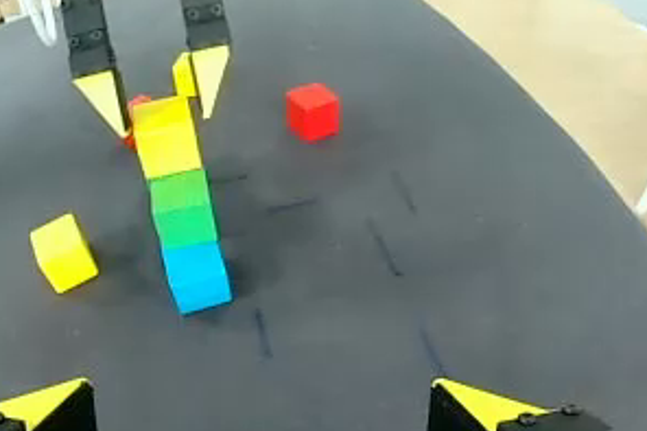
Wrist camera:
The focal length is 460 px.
Prompt: To set a cup down as far from the green cube at (x=184, y=219) as possible, which side of the image should it go on, right or left? Format: JSON
Response: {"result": "right"}

Prompt: If this photo were flipped top to bottom, would the yellow cube at (x=57, y=241) appear to the left or right of the red cube at (x=315, y=110)? Format: JSON
Response: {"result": "left"}

Prompt: If the red cube at (x=315, y=110) tows the green cube at (x=184, y=219) behind it, which way is the pair heading in the image, right or left? Format: JSON
Response: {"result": "right"}

Prompt: If the green cube at (x=184, y=219) were picked up and set down right beside the red cube at (x=315, y=110), would it have moved mostly away from the camera or toward the camera? Format: JSON
Response: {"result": "away from the camera"}

Prompt: Imagine walking toward the camera from a point far beyond both objects along its line of sight. Which would you reach second, the red cube at (x=315, y=110) or the green cube at (x=184, y=219)? Format: JSON
Response: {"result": "the green cube"}

Prompt: Does dragging the yellow cube at (x=57, y=241) leftward take it away from the middle of the image? Format: JSON
Response: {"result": "yes"}

